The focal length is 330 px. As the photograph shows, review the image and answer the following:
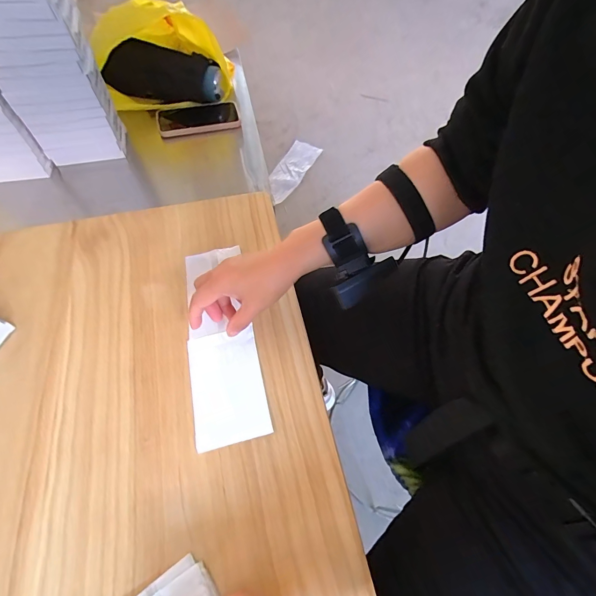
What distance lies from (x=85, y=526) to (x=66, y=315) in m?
0.231

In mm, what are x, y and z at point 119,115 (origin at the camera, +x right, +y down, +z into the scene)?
(-367, -377, 679)

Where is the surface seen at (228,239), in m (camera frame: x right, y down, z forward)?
(-0.102, -0.088, 0.490)

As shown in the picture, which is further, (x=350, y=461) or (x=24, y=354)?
(x=350, y=461)

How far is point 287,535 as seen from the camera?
1.022ft

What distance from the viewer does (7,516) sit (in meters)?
0.319

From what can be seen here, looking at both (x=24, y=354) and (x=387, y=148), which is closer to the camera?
(x=24, y=354)

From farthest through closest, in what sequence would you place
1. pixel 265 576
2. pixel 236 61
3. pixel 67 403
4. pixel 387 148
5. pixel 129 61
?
pixel 387 148
pixel 236 61
pixel 129 61
pixel 67 403
pixel 265 576

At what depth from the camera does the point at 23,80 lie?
19.14 inches

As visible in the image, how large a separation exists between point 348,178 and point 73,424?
127.7 cm

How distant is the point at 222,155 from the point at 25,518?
67.0 centimetres

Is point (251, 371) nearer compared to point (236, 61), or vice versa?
point (251, 371)

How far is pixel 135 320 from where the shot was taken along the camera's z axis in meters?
0.418

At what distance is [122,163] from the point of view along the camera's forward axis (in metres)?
0.658

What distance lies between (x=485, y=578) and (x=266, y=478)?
0.672 ft

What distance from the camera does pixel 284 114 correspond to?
5.026ft

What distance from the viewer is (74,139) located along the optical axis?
585 millimetres

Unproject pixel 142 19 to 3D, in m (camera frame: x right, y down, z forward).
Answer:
(-0.300, -0.537, 0.631)

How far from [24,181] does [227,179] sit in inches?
14.87

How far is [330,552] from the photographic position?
12.19 inches

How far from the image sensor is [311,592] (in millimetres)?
294

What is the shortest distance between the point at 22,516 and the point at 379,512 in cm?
68.2

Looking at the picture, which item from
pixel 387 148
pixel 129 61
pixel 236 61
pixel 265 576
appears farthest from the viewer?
pixel 387 148
